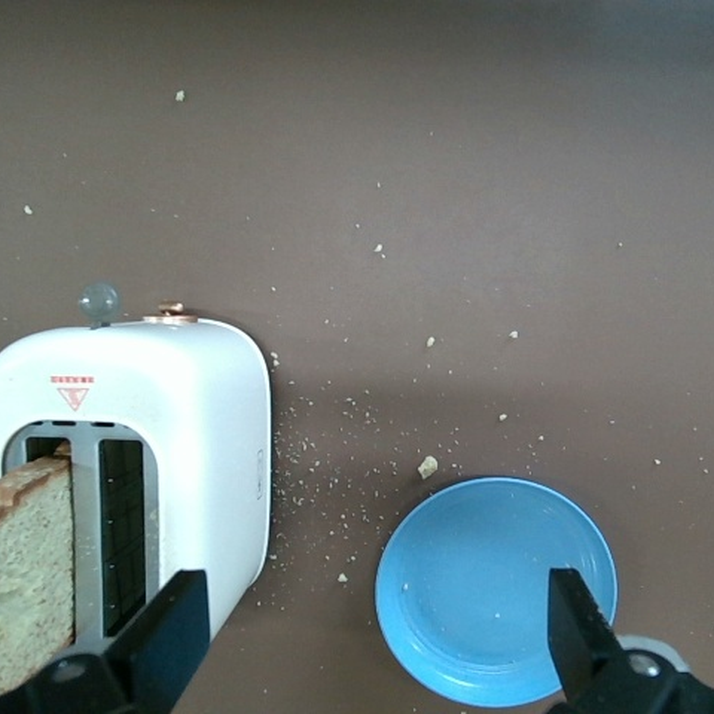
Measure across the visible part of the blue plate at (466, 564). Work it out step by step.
Physical size: about 19.6 cm
Edges: (421, 683), (563, 497)
Size in pixels = sqrt((563 - 421)^2 + (683 - 497)^2) = 234 px
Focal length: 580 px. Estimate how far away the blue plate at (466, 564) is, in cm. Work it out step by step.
Distance from the camera = focal length * physical size / size in pixels = 580 * 19.6 / 234 = 48.6 cm
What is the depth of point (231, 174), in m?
0.46
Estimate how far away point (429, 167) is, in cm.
45.9
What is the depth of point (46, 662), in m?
0.31
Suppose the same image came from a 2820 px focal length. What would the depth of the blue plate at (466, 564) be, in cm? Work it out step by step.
Distance from the camera = focal length * physical size / size in pixels = 2820 * 19.6 / 234 = 236.2 cm
